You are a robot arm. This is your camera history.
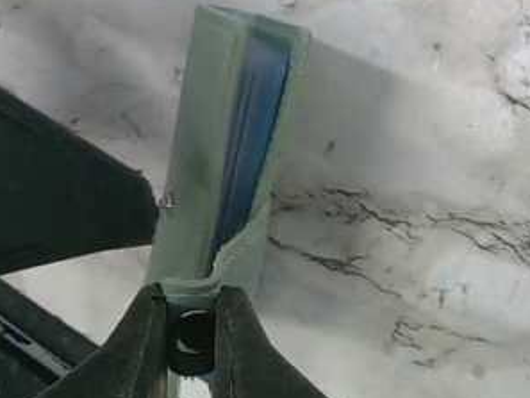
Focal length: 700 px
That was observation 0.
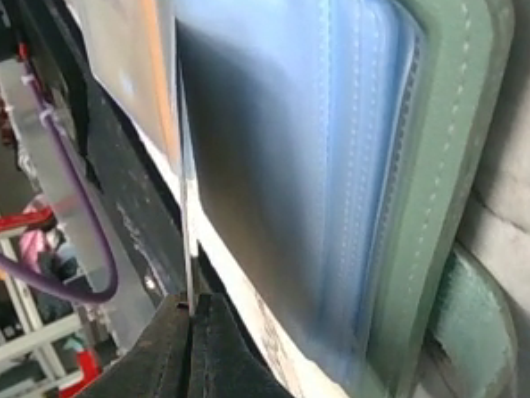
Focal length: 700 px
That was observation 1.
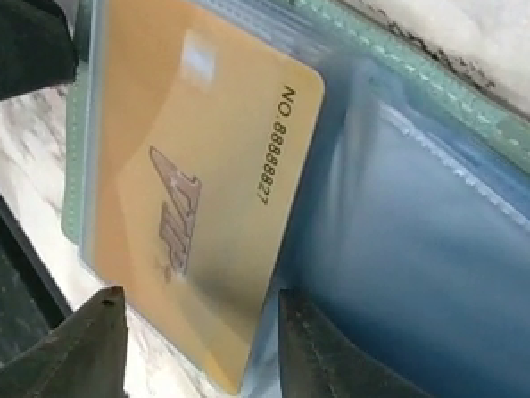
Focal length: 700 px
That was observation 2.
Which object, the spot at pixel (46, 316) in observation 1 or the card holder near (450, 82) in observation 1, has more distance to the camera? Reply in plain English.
Of the two, the spot at pixel (46, 316) in observation 1 and the card holder near (450, 82) in observation 1, the farther is the spot at pixel (46, 316) in observation 1.
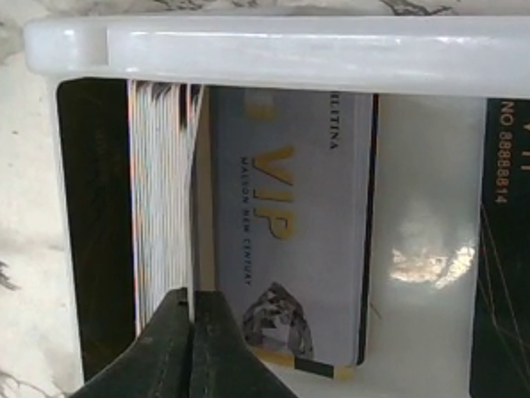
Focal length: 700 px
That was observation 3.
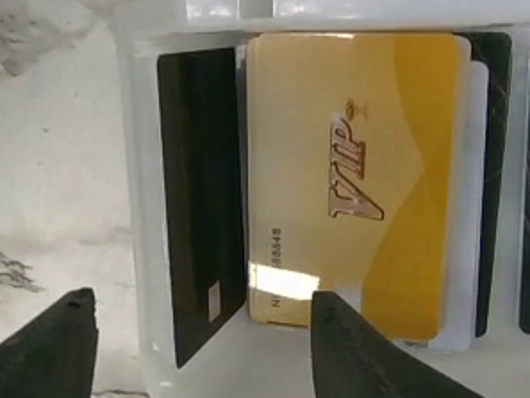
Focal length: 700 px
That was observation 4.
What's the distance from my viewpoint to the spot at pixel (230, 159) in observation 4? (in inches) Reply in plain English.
Seen from the camera, the spot at pixel (230, 159) in observation 4 lies at a depth of 8.5 inches.
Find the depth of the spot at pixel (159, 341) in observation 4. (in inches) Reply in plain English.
The depth of the spot at pixel (159, 341) in observation 4 is 7.9 inches.
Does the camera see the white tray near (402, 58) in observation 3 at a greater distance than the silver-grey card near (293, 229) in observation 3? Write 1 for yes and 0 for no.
0
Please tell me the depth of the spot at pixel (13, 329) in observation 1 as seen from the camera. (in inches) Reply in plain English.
From the lens, the spot at pixel (13, 329) in observation 1 is about 87.6 inches away.
